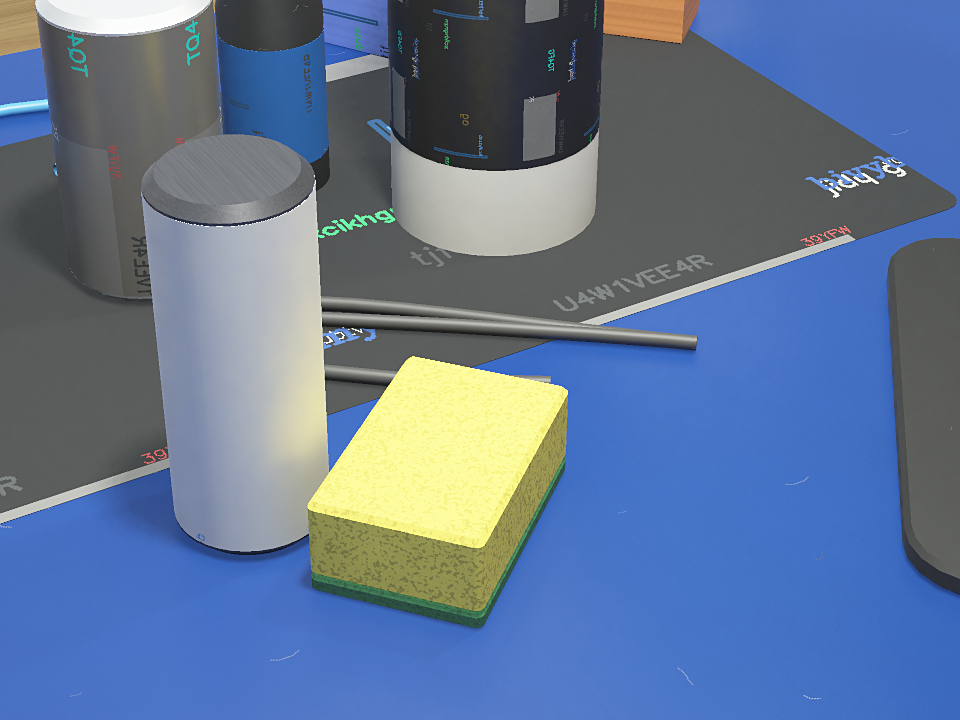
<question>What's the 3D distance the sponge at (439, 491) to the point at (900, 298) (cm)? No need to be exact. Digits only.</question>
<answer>24</answer>
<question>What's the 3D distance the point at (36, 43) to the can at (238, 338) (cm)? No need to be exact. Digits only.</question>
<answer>206</answer>
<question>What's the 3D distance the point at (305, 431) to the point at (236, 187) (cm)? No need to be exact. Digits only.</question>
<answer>9</answer>
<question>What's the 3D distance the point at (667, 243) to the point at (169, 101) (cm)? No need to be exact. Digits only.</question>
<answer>22</answer>
